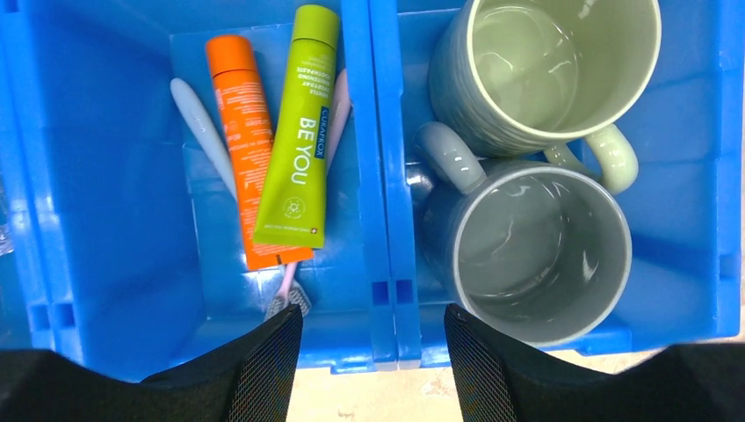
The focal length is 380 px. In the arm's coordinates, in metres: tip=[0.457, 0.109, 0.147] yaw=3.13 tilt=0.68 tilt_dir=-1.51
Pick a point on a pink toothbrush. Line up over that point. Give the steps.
Pink toothbrush: pixel (338, 100)
Spot straight below the gripper: (375, 295)
Error right in the image: about -0.027 m
Error up in the image: about 0.104 m
Image right, in the arm's axes = (cos(yaw), sin(yaw)) = (cos(3.13), sin(3.13)) = (-1.000, 0.012)
Image up, in the arm's axes = (-sin(yaw), cos(yaw)) = (-0.012, -1.000)
Move = error right * image right + error up * image up = -0.027 * (-1.000, 0.012) + 0.104 * (-0.012, -1.000) = (0.026, -0.104) m
Target = tip + move = (0.457, 0.109) + (0.026, -0.104) = (0.483, 0.005) m
Distance to move = sqrt(0.026^2 + (-0.104)^2) = 0.107 m
Lined up before the move (within 0.02 m)? 0.107 >= 0.02, so no
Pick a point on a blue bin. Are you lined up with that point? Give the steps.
Blue bin: pixel (378, 176)
Spot straight below the gripper: (375, 295)
Error right in the image: about 0.001 m
Error up in the image: about 0.051 m
Image right, in the arm's axes = (cos(yaw), sin(yaw)) = (cos(3.13), sin(3.13)) = (-1.000, 0.012)
Image up, in the arm's axes = (-sin(yaw), cos(yaw)) = (-0.012, -1.000)
Move = error right * image right + error up * image up = 0.001 * (-1.000, 0.012) + 0.051 * (-0.012, -1.000) = (-0.002, -0.051) m
Target = tip + move = (0.457, 0.109) + (-0.002, -0.051) = (0.455, 0.058) m
Distance to move = sqrt((-0.002)^2 + (-0.051)^2) = 0.051 m
Lined up (within 0.02 m)? 0.051 >= 0.02, so no
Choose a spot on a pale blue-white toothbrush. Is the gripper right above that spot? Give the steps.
Pale blue-white toothbrush: pixel (200, 132)
Spot straight below the gripper: (375, 295)
Error right in the image: about -0.122 m
Error up in the image: about 0.086 m
Image right, in the arm's axes = (cos(yaw), sin(yaw)) = (cos(3.13), sin(3.13)) = (-1.000, 0.012)
Image up, in the arm's axes = (-sin(yaw), cos(yaw)) = (-0.012, -1.000)
Move = error right * image right + error up * image up = -0.122 * (-1.000, 0.012) + 0.086 * (-0.012, -1.000) = (0.121, -0.087) m
Target = tip + move = (0.457, 0.109) + (0.121, -0.087) = (0.578, 0.022) m
Distance to move = sqrt(0.121^2 + (-0.087)^2) = 0.149 m
Lined up (within 0.02 m)? 0.149 >= 0.02, so no
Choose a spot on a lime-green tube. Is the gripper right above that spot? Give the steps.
Lime-green tube: pixel (300, 132)
Spot straight below the gripper: (375, 295)
Error right in the image: about -0.049 m
Error up in the image: about 0.081 m
Image right, in the arm's axes = (cos(yaw), sin(yaw)) = (cos(3.13), sin(3.13)) = (-1.000, 0.012)
Image up, in the arm's axes = (-sin(yaw), cos(yaw)) = (-0.012, -1.000)
Move = error right * image right + error up * image up = -0.049 * (-1.000, 0.012) + 0.081 * (-0.012, -1.000) = (0.048, -0.082) m
Target = tip + move = (0.457, 0.109) + (0.048, -0.082) = (0.505, 0.027) m
Distance to move = sqrt(0.048^2 + (-0.082)^2) = 0.095 m
Lined up (within 0.02 m)? 0.095 >= 0.02, so no
